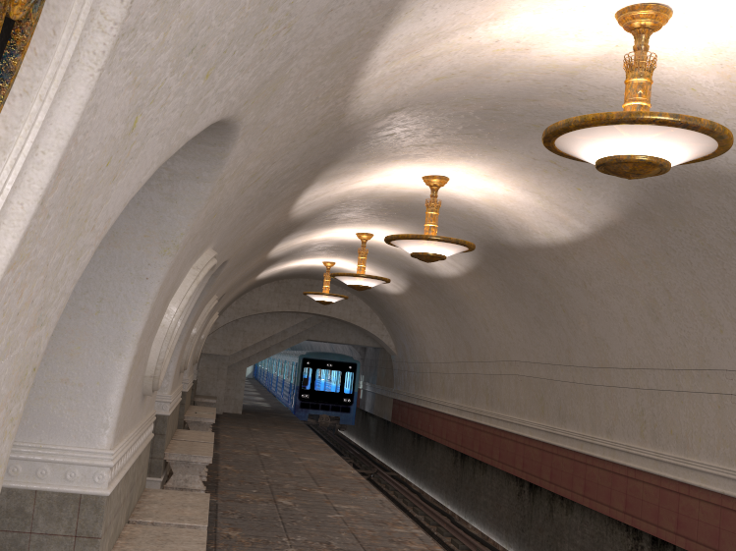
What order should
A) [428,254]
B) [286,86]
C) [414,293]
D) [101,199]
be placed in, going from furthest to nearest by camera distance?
[414,293] > [428,254] > [286,86] > [101,199]

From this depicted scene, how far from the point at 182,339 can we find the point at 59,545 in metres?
6.06

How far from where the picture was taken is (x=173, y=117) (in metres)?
2.57

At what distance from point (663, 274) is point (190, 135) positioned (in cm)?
694

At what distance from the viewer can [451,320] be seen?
57.0 ft

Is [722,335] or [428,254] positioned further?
[428,254]

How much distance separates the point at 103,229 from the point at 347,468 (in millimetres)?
13419

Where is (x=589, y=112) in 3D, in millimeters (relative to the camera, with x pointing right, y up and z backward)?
(1709, 1264, -6850)

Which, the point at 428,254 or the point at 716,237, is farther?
the point at 428,254

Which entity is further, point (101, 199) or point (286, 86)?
point (286, 86)

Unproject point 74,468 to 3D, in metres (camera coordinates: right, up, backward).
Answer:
(-1.69, -1.11, -4.93)

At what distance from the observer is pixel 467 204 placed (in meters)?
10.9

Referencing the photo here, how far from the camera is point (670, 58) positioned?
5610 mm

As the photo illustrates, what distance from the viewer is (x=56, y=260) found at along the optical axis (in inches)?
83.2

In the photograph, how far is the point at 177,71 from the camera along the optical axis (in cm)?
226

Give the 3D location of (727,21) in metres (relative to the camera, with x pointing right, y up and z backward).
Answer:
(2.01, 1.43, -4.99)

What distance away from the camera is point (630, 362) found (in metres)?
10.5

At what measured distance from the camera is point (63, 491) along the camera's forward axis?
16.0 ft

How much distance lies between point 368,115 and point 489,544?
10490 mm

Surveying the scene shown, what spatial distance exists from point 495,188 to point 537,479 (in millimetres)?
5684

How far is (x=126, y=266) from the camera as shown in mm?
4821

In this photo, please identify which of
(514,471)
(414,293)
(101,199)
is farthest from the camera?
(414,293)

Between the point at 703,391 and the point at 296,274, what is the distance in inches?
568
